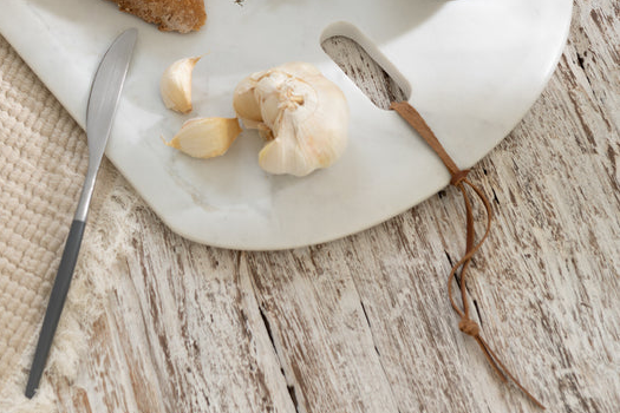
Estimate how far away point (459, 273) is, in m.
1.244
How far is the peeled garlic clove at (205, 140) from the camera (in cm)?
124.7
